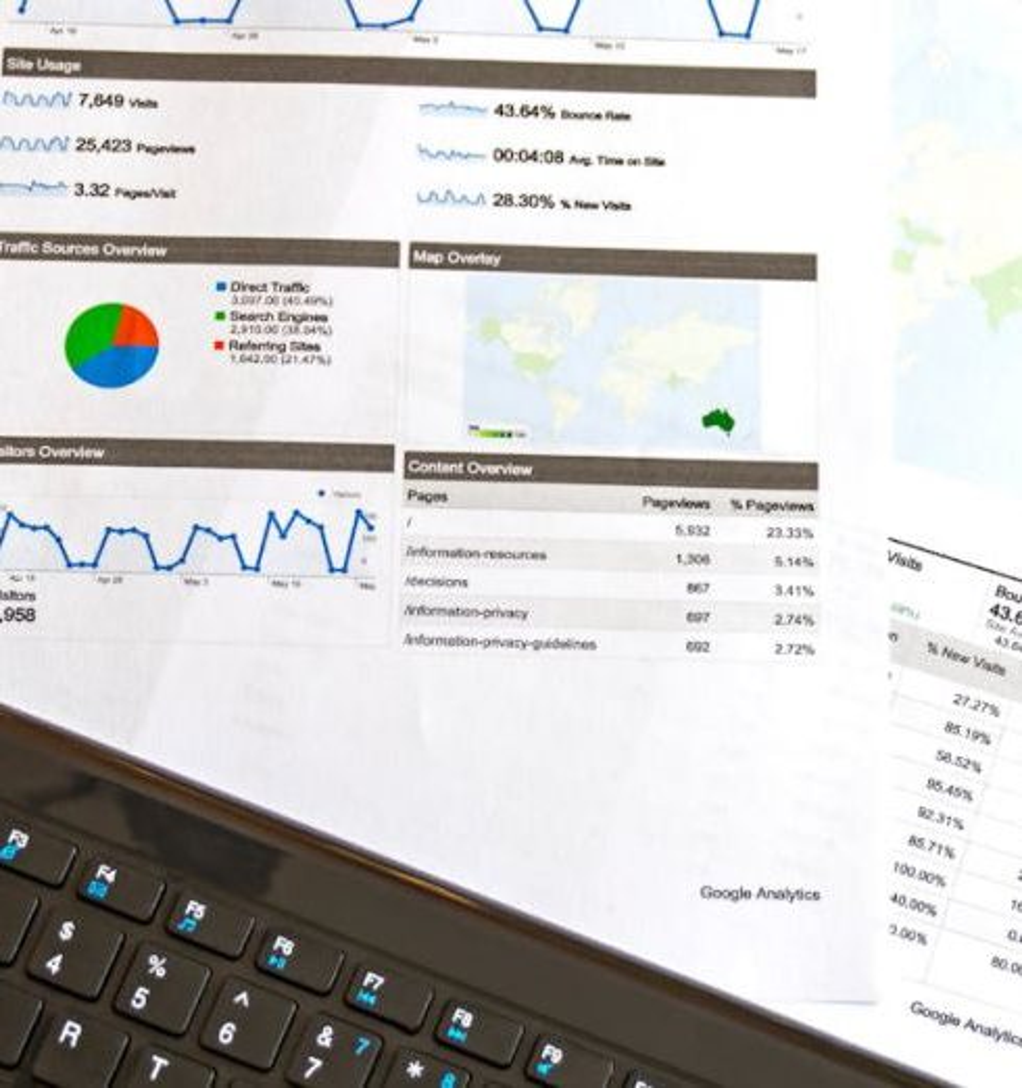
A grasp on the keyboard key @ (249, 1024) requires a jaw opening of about 16 millimetres.
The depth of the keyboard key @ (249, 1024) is 467 millimetres.
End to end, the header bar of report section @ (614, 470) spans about 91 millimetres.
